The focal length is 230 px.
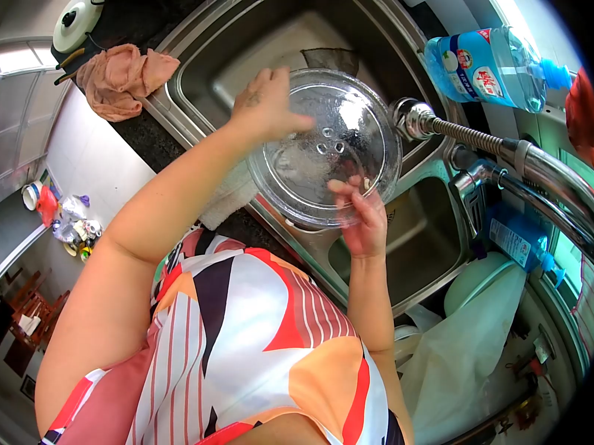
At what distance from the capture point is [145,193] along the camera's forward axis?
0.203 meters

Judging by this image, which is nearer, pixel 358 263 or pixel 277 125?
pixel 277 125

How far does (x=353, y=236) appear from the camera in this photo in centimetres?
35.0

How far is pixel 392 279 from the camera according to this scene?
61.3 centimetres

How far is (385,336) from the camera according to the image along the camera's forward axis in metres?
0.334

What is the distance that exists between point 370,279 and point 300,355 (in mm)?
212

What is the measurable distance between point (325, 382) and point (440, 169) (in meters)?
0.404

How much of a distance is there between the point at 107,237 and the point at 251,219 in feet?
0.794

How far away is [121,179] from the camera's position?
1.162 meters

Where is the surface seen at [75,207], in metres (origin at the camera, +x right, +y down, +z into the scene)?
(-1.624, -0.122, 1.088)

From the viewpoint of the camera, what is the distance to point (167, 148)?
1.034 ft

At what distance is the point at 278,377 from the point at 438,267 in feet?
1.907

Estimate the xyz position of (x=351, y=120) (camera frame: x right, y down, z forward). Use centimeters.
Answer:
(8.6, -15.2, 31.2)

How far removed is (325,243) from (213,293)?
298 millimetres

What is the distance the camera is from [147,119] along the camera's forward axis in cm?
28.2

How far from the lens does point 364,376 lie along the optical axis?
0.194 m

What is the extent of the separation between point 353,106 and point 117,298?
0.386 m

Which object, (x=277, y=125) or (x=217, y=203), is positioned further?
(x=217, y=203)

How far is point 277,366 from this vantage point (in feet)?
0.503

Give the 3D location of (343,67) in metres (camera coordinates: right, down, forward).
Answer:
(0.126, -0.375, 0.455)

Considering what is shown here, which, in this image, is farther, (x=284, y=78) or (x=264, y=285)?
(x=284, y=78)
